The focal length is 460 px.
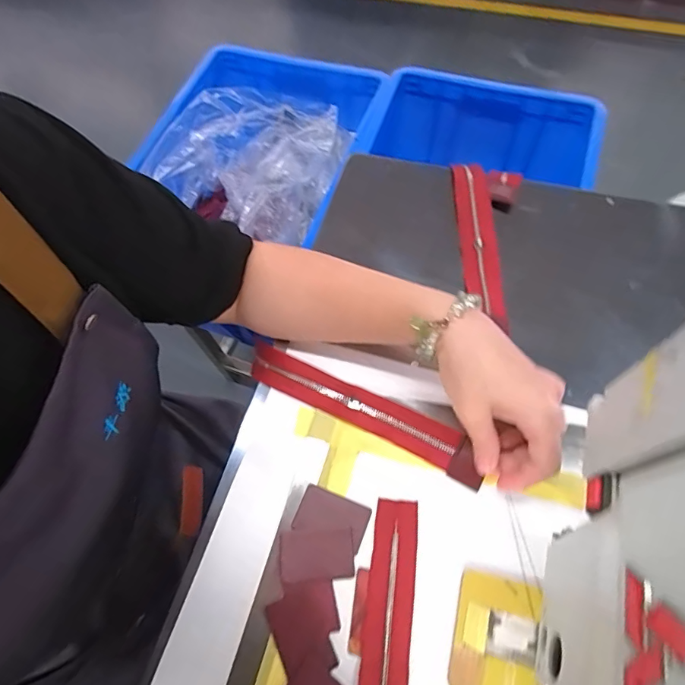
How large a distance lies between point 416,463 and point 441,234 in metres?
0.228

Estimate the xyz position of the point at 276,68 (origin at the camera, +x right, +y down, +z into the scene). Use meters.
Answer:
(-0.130, -0.536, 0.907)

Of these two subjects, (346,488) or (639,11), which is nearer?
(346,488)

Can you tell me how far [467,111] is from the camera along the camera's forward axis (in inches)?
33.99

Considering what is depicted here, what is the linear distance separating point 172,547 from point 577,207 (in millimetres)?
494

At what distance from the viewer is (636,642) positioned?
0.444 feet

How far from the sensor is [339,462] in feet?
1.182

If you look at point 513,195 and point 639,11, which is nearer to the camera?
point 513,195

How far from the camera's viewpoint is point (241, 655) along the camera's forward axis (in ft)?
1.021

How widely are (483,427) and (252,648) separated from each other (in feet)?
0.705

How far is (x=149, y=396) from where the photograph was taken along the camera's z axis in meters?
0.353

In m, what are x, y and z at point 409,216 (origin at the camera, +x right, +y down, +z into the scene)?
(0.069, -0.131, 0.478)

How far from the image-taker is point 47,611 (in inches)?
11.55

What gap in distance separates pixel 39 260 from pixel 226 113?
1.993 feet

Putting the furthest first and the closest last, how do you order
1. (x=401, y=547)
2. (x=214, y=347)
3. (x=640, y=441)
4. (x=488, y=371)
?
1. (x=214, y=347)
2. (x=401, y=547)
3. (x=488, y=371)
4. (x=640, y=441)

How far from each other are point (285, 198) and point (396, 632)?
666 millimetres

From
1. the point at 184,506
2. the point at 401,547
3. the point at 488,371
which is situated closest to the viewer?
the point at 488,371

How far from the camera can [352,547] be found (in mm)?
334

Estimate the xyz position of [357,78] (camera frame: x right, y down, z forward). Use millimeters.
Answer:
(27, -489, 857)

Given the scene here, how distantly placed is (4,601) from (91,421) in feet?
0.329

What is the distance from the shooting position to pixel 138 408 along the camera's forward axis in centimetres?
33.9

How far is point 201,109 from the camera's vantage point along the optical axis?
71.2cm

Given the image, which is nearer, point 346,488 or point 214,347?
point 346,488
